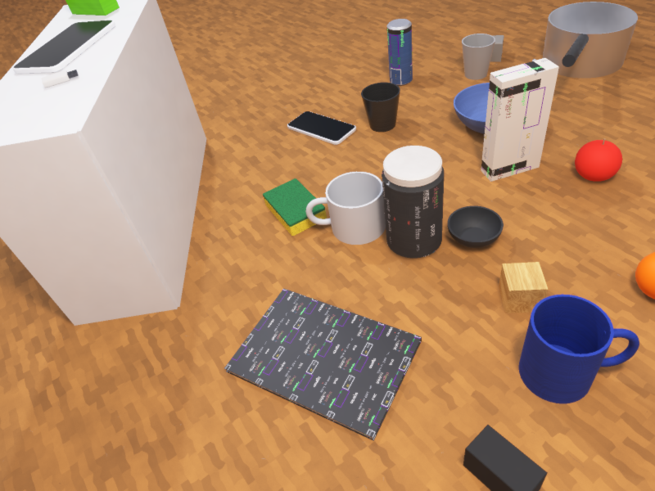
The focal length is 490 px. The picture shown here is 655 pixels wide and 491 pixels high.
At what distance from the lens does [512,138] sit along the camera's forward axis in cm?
80.3

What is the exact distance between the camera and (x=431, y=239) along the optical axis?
72.6 centimetres

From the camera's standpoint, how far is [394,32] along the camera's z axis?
1.052 m

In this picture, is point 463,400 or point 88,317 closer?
point 463,400

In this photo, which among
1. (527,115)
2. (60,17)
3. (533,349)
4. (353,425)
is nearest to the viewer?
(533,349)

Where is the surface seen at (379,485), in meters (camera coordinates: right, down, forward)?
(0.056, 0.258, 0.528)

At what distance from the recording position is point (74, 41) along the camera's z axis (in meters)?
0.717

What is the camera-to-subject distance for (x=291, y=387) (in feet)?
2.022

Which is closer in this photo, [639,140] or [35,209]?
[35,209]

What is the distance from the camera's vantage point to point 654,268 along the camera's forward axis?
0.614 m

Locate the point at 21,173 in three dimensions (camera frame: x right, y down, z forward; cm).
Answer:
(-34.7, -8.2, 56.0)

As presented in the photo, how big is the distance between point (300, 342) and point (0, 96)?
501 millimetres

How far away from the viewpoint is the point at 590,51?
1009 millimetres

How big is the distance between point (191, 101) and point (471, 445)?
83.7cm

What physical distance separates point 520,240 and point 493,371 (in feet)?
0.768

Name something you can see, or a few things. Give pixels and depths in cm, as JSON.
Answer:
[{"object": "can", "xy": [399, 51], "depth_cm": 107.9}, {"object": "cup", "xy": [381, 110], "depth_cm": 96.8}, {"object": "book", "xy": [327, 361], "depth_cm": 63.6}, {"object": "mug", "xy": [355, 218], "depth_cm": 75.2}]

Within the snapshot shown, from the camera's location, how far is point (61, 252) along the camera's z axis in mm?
648

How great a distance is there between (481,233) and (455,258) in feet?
0.208
